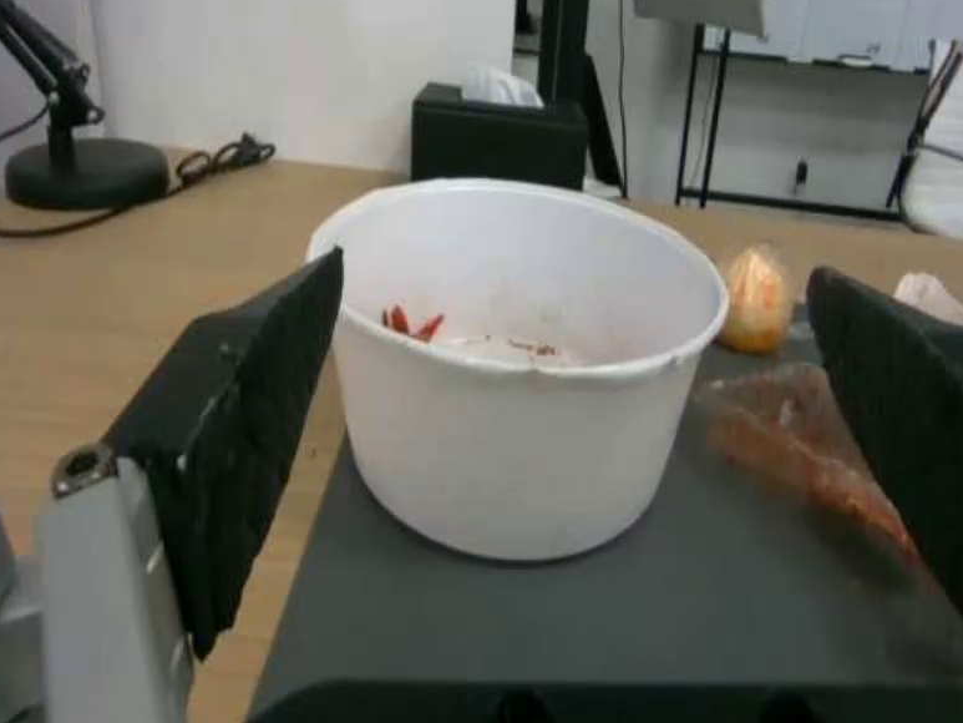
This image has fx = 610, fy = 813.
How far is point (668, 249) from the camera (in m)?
0.390
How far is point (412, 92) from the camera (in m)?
0.795
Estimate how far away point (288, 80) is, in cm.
79.0
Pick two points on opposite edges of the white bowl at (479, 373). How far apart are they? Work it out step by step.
Real size ≈ 21.9 cm
Edge pixels: (417, 531), (553, 190)
Size in the image = √((553 - 417)² + (531 - 190)²) = 367 px
